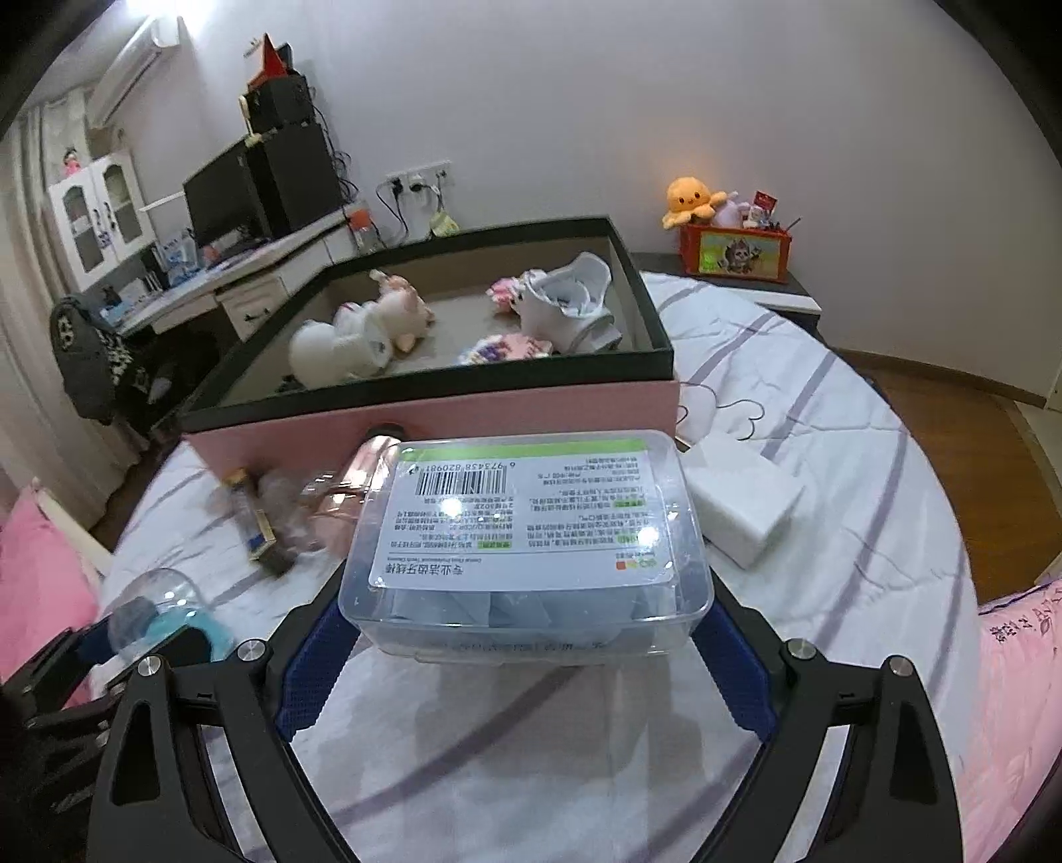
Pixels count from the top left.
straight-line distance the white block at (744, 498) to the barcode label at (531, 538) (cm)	9.3
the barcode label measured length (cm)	7.0
